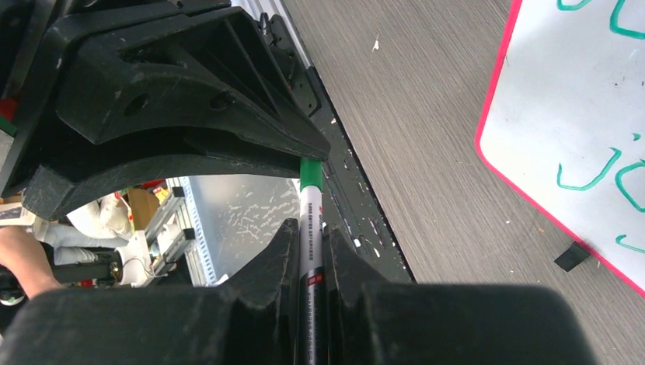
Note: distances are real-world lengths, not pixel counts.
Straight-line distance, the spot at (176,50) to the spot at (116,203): 3.289 m.
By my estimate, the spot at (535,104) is 0.238 m from the camera.
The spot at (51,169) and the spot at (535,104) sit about 0.274 m from each other.
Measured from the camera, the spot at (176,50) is 0.099 m away.
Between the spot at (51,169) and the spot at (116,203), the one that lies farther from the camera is the spot at (116,203).
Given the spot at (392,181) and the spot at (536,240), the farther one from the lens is the spot at (392,181).
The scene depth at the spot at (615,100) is 0.190 m.
